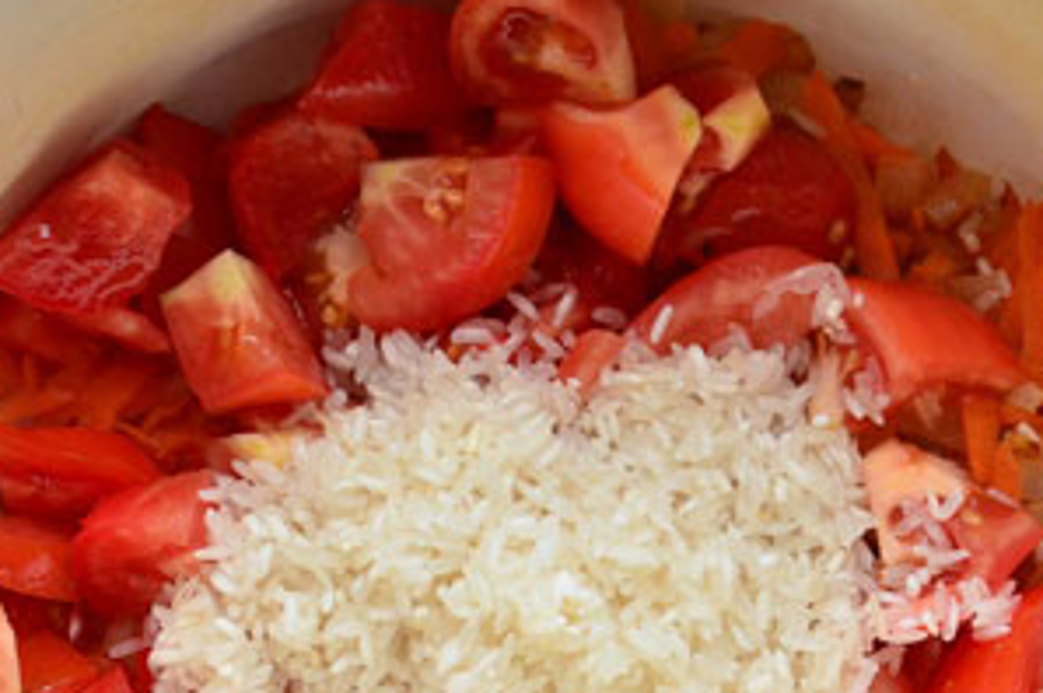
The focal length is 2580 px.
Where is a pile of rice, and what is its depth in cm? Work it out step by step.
Position in the image: (540, 652)
Edges: (155, 652), (869, 645)
Size in pixels = √((869 − 155)² + (652 − 645)²) = 714 px
True size ≈ 8.8 cm
Distance = focal length × true size / size in pixels = 2580 × 8.8 / 714 = 31.8 cm
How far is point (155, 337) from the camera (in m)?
0.328
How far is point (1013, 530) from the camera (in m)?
0.325
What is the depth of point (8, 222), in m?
0.318
